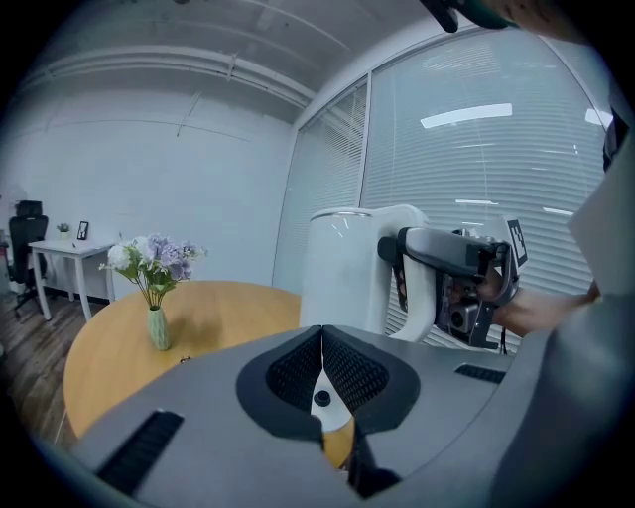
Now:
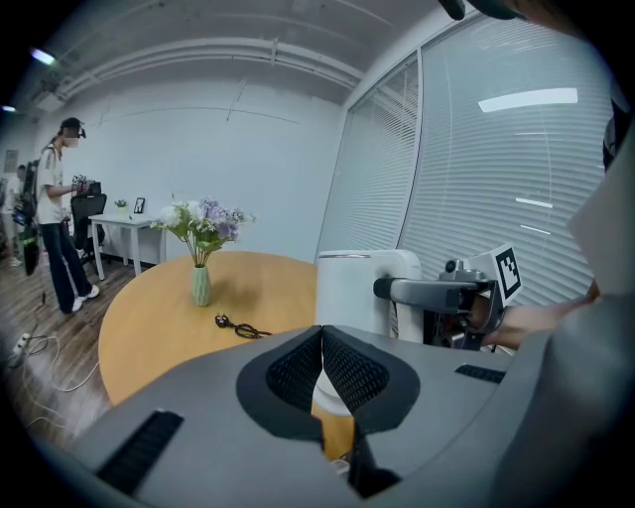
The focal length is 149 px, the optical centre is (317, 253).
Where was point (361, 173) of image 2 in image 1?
[311, 192]
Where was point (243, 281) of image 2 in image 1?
[201, 315]
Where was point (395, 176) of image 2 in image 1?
[343, 195]
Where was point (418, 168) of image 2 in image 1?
[363, 188]
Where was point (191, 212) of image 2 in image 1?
[141, 251]
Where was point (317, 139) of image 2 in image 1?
[268, 158]
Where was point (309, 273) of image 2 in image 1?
[268, 297]
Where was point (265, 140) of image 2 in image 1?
[215, 158]
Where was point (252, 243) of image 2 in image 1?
[205, 268]
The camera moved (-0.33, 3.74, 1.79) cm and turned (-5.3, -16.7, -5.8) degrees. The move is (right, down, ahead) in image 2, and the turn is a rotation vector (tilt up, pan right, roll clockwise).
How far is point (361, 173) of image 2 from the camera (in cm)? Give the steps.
Match in image 1: (311, 192)
Lens distortion: too large to triangulate
Depth by eye ~ 106.8 cm
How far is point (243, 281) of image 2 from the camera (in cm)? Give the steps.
Match in image 1: (201, 315)
Lens distortion: too large to triangulate
Depth by eye ~ 57.9 cm
